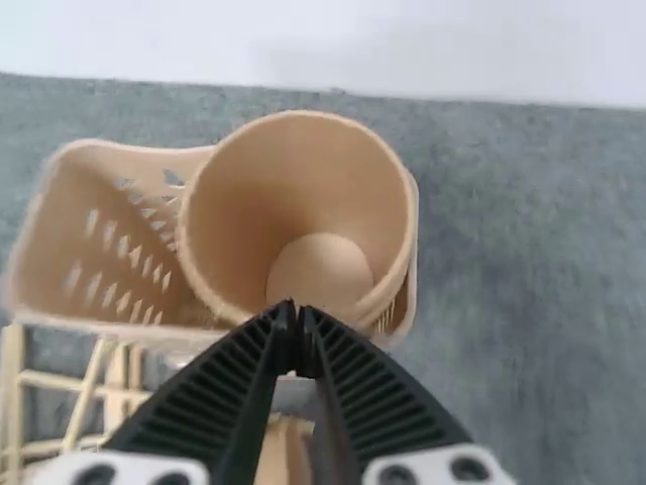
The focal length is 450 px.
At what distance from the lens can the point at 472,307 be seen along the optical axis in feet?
1.04

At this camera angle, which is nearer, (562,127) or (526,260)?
(526,260)

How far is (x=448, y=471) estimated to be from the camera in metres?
0.07

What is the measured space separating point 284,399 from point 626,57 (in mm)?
348

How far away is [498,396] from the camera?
29.4 centimetres

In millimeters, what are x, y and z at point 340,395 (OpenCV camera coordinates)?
(2, 32, 95)

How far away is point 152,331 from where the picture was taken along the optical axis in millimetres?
170

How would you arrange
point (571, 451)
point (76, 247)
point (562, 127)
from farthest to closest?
point (562, 127) > point (571, 451) > point (76, 247)

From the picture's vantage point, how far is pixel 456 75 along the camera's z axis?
36.7 centimetres

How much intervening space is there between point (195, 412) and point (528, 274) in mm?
289

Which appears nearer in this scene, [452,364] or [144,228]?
[144,228]

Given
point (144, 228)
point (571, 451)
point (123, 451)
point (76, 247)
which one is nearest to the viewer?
point (123, 451)

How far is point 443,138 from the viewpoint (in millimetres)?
373

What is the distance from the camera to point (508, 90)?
375mm

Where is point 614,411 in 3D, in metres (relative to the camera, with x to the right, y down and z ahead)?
(0.179, 0.107, 0.290)

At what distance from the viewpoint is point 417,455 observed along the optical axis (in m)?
0.08

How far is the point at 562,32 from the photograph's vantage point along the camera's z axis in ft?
1.07

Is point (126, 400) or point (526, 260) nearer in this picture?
point (126, 400)

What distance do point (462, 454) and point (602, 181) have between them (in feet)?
1.13

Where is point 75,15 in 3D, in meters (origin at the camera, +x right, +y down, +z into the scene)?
(-0.199, -0.175, 0.351)

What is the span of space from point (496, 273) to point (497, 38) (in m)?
0.17

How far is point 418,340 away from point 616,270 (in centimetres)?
15.2

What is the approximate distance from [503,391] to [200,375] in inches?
9.88
